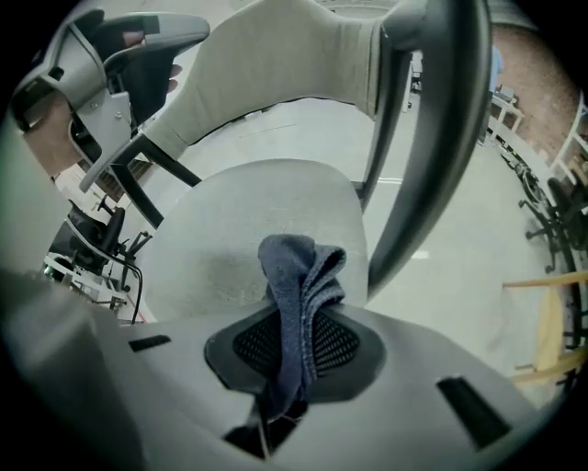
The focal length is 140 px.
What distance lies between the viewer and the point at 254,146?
4.879 ft

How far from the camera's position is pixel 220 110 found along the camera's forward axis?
271 mm

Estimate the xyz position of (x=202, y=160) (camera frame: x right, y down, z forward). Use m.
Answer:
(-1.484, -1.081, 1.747)

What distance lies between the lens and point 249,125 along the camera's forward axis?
6.848 feet

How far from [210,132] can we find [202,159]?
207.7 cm

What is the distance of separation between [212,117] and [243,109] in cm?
8.9

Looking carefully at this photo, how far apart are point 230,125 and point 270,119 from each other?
4.313ft

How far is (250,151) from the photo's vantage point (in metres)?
1.445

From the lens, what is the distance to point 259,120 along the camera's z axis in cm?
214.2

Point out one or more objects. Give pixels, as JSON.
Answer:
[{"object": "folded cloth", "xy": [299, 295]}, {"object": "seat", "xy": [230, 230]}]

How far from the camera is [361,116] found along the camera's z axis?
1.447 meters

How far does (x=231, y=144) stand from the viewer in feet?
5.728

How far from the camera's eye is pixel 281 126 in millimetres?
1669

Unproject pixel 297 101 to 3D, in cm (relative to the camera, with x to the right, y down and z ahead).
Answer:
(-3.3, -285.4, 240.1)
